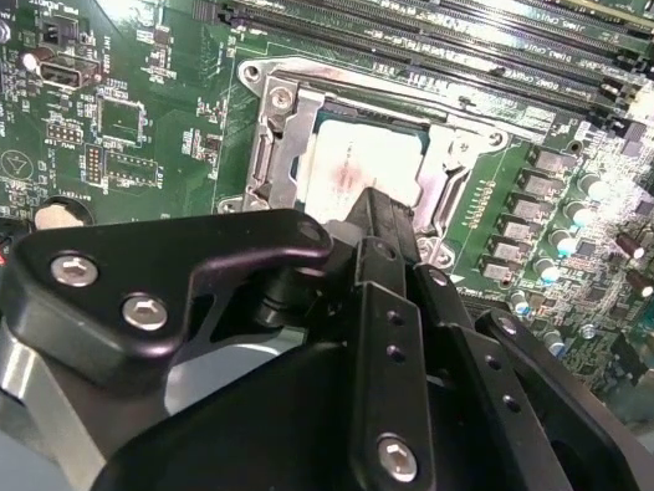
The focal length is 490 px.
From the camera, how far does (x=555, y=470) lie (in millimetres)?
74

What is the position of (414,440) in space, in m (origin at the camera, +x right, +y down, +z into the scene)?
(0.012, 0.027, 0.068)

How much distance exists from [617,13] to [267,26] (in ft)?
0.39

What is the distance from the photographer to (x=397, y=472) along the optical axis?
0.207 ft

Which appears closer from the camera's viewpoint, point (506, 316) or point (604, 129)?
point (506, 316)

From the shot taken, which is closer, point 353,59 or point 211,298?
point 211,298

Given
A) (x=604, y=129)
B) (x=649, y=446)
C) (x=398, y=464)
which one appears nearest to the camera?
(x=398, y=464)

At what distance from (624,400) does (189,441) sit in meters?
0.25

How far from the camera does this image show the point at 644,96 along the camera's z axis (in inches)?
6.37

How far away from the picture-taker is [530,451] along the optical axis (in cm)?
7.5

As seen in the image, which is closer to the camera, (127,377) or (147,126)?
(127,377)

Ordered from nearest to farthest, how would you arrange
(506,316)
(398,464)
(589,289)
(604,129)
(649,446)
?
(398,464) → (506,316) → (604,129) → (649,446) → (589,289)

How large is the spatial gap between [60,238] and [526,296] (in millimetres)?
201

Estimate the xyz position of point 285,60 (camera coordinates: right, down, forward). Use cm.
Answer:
(-1.5, -6.6, 17.5)

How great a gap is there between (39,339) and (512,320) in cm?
10.5

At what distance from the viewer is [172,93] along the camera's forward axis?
0.18 metres

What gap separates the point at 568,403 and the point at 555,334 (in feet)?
0.48

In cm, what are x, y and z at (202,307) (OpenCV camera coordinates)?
(-2.4, 1.2, 9.7)

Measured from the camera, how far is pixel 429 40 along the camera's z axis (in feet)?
0.56

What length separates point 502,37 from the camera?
16.9 centimetres

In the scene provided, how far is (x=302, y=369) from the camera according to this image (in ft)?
0.27

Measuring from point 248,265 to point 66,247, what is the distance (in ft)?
0.11

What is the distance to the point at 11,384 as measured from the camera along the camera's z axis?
7.6 cm
